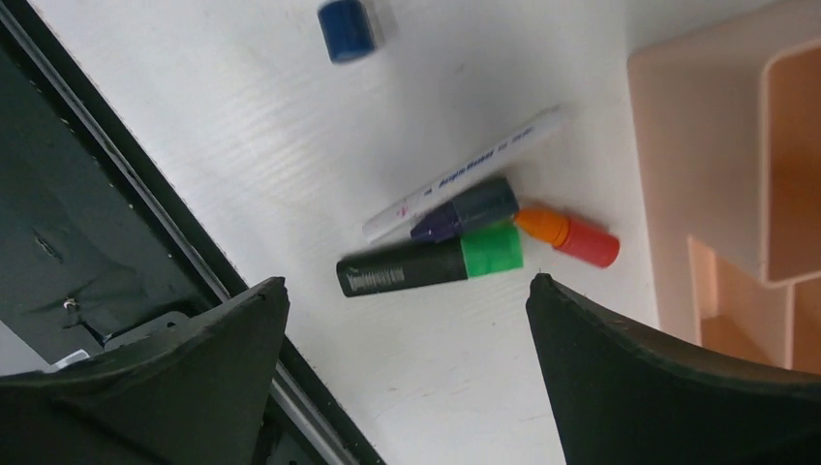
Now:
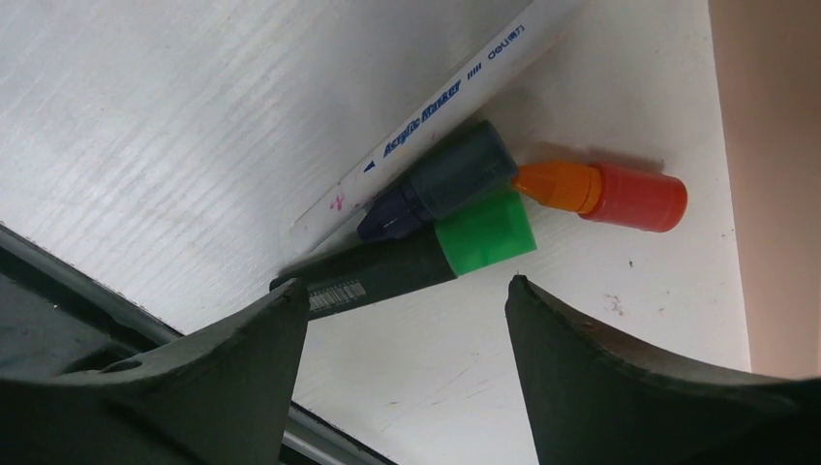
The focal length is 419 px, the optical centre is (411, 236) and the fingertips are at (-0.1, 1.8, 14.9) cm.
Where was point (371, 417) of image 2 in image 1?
[372, 400]
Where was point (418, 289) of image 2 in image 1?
[440, 283]
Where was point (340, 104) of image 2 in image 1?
[414, 151]
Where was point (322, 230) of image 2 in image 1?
[387, 228]
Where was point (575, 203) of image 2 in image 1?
[551, 238]
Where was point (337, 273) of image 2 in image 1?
[387, 260]
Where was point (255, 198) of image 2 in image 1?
[346, 199]
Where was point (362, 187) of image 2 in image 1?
[420, 204]
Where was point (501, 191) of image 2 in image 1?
[506, 223]
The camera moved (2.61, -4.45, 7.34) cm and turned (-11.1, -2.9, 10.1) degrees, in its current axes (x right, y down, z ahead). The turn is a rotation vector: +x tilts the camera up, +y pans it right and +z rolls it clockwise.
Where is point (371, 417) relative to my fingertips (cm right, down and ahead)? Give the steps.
Match in image 1: (372, 400)
Lens distortion: small
With the camera's turn undone = (372, 400) rotated by (11.1, 2.9, -10.1) degrees = (416, 314)
Parallax in y = 314 - 417 = -103 px
Pixels from centre = 314 - 236 = 78 px
Depth = (focal length · move down - pixels from centre · move ahead) / parallax = (419 · (-4.45) - 78 · 7.34) / (-103) = (-1864.55 - 572.52) / (-103) = -2437.07 / (-103) = 23.7 cm
Right of the camera = (x - centre x) · depth / focal length = (371 - 411) · 23.7 / 419 = -2.3 cm
Down from the camera = (y - centre y) · depth / focal length = (417 - 236) · 23.7 / 419 = 10.2 cm
From the fingertips = (right, down, depth) - fingertips = (-2.3, 10.2, 23.7) - (-0.1, 1.8, 14.9) = (-2.2, 8.4, 8.8) cm
Between the fingers? no
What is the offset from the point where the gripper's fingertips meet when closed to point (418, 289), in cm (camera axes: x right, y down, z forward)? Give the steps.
Match in image 1: (440, 283)
Lens distortion: small
With the camera's turn undone = (440, 283) rotated by (11.1, 2.9, -10.1) degrees = (462, 194)
Parallax in y = 194 - 289 = -95 px
Pixels from centre = 194 - 236 = -42 px
Depth = (focal length · move down - pixels from centre · move ahead) / parallax = (419 · (-4.45) - (-42) · 7.34) / (-95) = (-1864.55 - (-308.28)) / (-95) = -1556.27 / (-95) = 16.4 cm
Right of the camera = (x - centre x) · depth / focal length = (418 - 411) · 16.4 / 419 = 0.3 cm
Down from the camera = (y - centre y) · depth / focal length = (289 - 236) · 16.4 / 419 = 2.1 cm
From the fingertips = (right, down, depth) - fingertips = (0.3, 2.1, 16.4) - (-0.1, 1.8, 14.9) = (0.4, 0.3, 1.5) cm
Between the fingers? maybe
